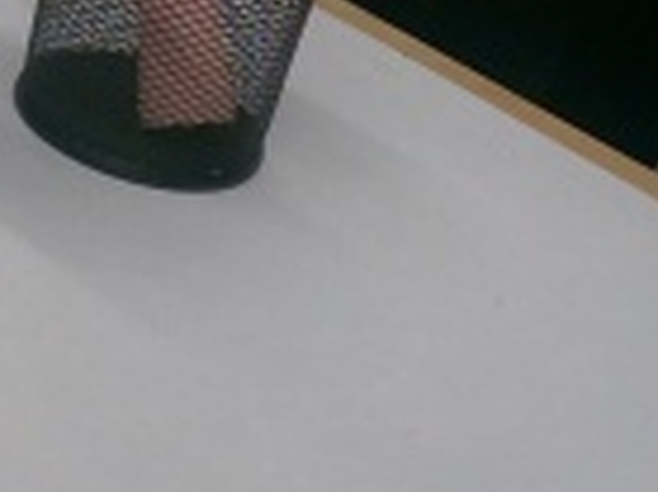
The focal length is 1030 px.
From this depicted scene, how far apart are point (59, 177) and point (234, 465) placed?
0.379ft

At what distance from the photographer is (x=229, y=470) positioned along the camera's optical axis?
218 millimetres

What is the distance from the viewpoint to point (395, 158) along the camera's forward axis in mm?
393

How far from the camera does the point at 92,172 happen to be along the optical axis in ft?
0.996

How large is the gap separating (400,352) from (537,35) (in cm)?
160.6

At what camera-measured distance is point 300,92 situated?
1.362 ft

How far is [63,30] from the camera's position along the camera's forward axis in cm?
29.6

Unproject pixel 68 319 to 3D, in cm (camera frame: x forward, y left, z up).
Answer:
(24.1, 6.2, -1.8)

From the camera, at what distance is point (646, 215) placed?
436 mm

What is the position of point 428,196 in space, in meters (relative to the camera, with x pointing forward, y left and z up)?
(0.374, -0.034, 0.017)

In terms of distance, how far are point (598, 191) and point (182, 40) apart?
21.8 centimetres

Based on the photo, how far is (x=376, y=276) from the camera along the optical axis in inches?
12.31

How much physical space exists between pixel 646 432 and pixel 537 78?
1.586m

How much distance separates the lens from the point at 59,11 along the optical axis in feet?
0.971

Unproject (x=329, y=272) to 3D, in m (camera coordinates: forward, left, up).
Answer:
(0.304, 0.001, -0.008)

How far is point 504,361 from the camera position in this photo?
297mm

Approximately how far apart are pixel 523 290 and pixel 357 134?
97 millimetres
